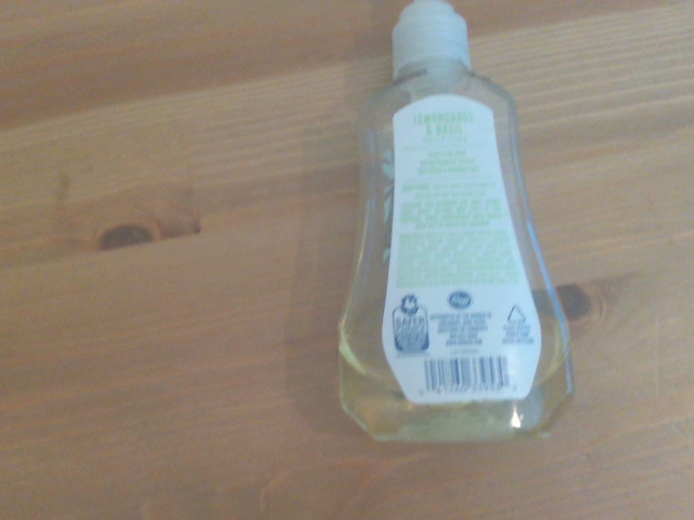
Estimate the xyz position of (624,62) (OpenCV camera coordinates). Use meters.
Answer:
(0.111, -0.082, 0.264)

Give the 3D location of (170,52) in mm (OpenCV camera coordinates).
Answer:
(-69, -85, 262)

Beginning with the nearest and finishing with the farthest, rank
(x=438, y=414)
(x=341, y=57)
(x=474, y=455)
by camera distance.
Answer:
(x=438, y=414)
(x=474, y=455)
(x=341, y=57)

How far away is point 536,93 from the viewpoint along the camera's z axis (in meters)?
0.260

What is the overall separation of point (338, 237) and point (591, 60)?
12.4cm

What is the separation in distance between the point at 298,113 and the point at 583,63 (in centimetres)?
11.5

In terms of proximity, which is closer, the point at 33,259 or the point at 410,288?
the point at 410,288

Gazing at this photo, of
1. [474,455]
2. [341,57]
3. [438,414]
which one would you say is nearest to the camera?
[438,414]

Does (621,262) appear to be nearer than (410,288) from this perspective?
No

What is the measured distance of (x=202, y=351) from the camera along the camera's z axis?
0.237 meters

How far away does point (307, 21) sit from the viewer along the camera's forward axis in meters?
0.265

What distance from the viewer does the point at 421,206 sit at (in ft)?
0.712

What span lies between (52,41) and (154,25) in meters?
0.040

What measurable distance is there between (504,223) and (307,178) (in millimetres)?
79

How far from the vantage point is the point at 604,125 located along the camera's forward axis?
258mm

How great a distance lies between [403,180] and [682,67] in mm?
132

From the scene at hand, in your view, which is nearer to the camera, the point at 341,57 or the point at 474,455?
the point at 474,455

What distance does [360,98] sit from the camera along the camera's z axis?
0.850ft

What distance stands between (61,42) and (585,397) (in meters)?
0.241

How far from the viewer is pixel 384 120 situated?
0.230 meters

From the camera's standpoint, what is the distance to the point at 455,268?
0.684ft

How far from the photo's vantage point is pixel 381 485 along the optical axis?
22.8 centimetres

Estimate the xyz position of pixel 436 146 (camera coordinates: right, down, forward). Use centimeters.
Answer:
(3.1, -4.1, 22.2)
